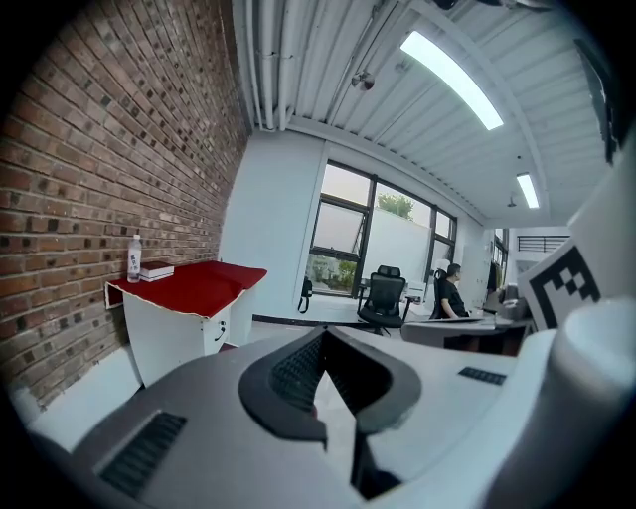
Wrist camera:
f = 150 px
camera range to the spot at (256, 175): 175.4cm
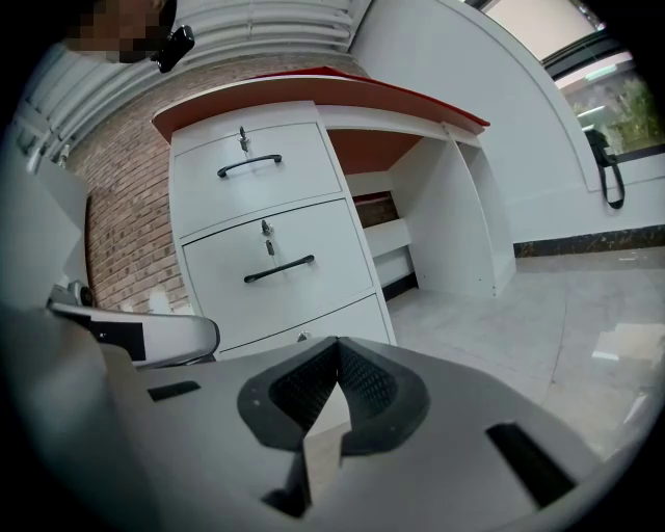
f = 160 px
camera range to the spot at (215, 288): 21.1cm
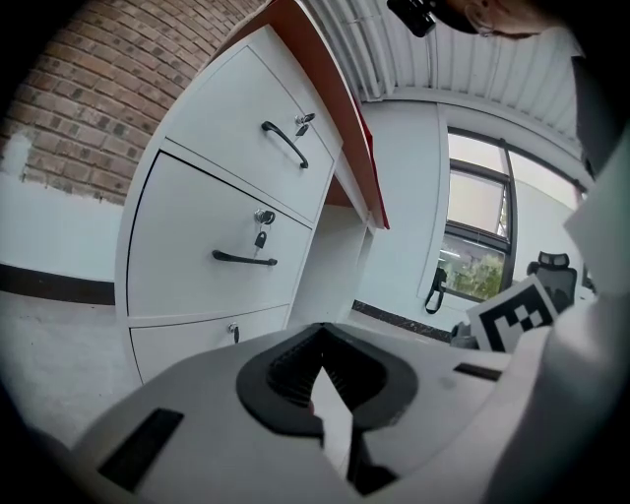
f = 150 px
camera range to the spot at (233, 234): 18.4cm
